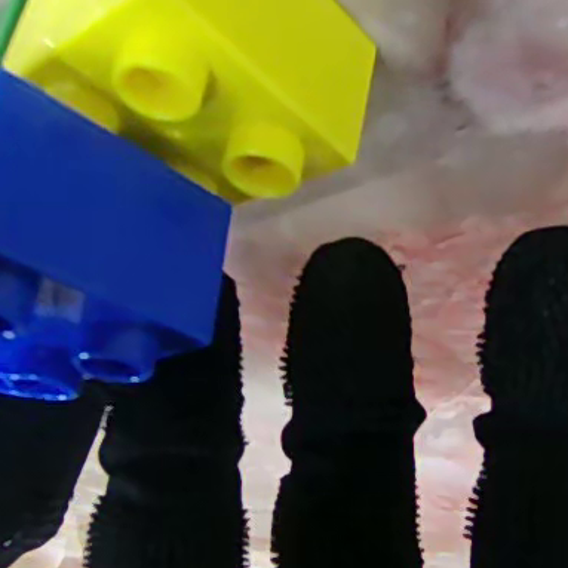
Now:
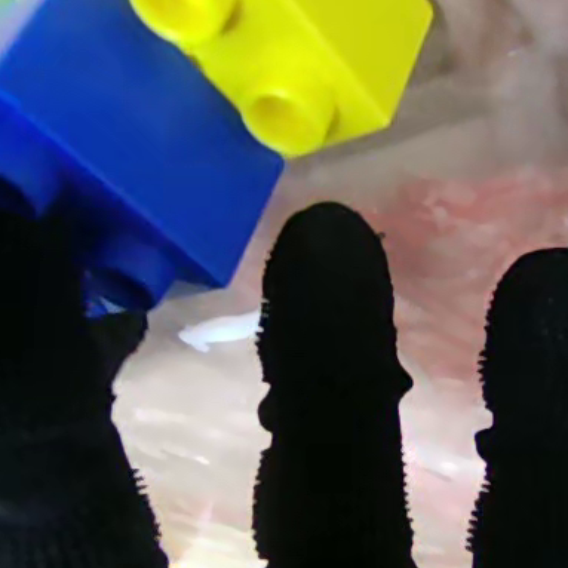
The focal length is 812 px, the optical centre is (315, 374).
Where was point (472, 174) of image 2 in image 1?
[424, 225]
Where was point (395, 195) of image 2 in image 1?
hidden
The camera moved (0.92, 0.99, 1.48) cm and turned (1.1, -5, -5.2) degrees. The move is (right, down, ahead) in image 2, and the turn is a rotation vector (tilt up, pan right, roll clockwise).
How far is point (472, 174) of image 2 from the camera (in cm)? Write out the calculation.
Match in image 1: (424, 225)
Lens distortion: small
With the camera's turn undone = (424, 225) rotated by (-1.1, 5, 5.2) degrees = (509, 253)
Shift in y = 253 - 174 = 79 px
Pixels from centre = 253 - 374 = -121 px
Depth = (focal length · move down - pixels from centre · move ahead) / shift = (812 · 0.99 - (-121) · 1.48) / 79 = (803.88 - (-179.08)) / 79 = 982.96 / 79 = 12.4 cm
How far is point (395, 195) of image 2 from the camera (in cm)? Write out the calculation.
Match in image 1: hidden, so can't triangulate
Estimated depth ≈ 13.5 cm
